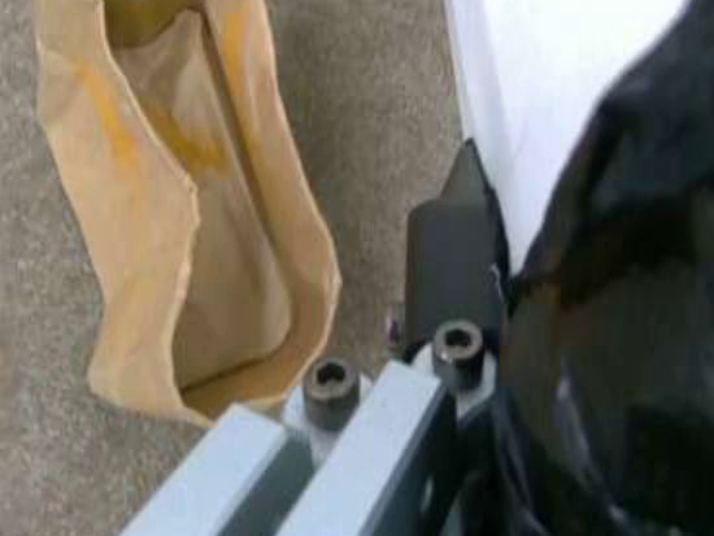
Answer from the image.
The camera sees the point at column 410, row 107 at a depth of 35.0 cm.
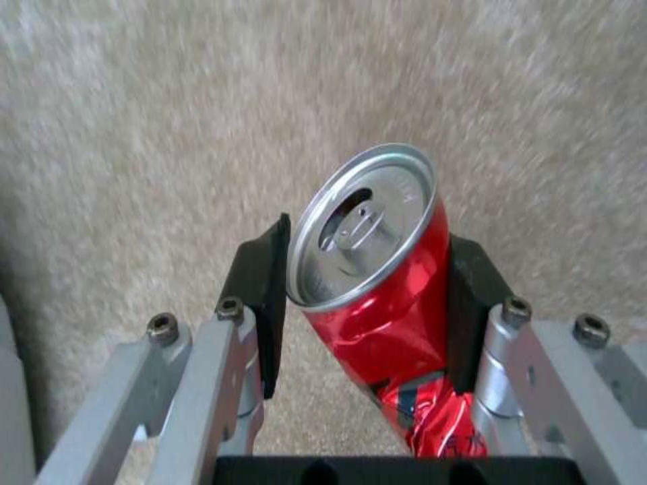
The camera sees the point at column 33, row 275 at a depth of 27.0 cm.
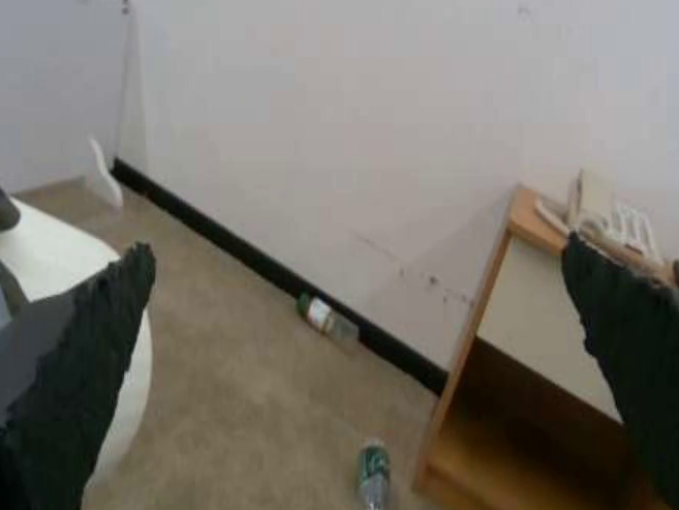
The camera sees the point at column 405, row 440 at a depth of 107.5 cm.
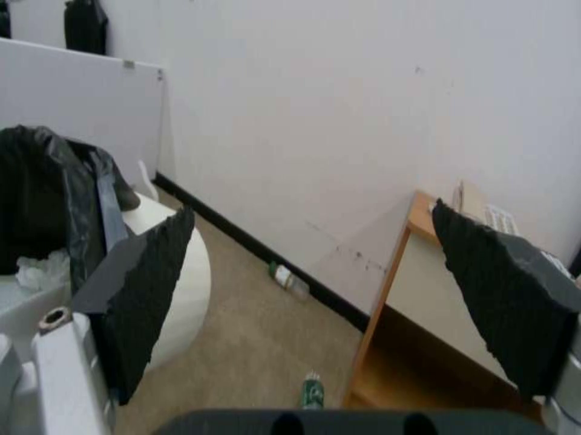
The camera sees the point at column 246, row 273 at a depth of 111.5 cm.
